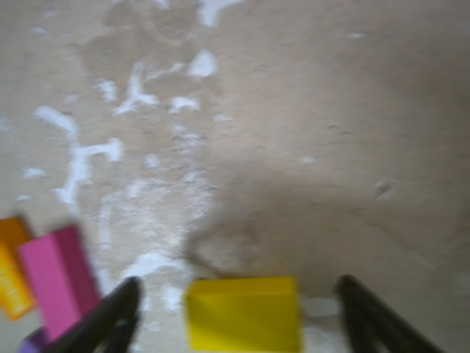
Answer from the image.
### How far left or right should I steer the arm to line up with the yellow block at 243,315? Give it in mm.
4 millimeters to the right

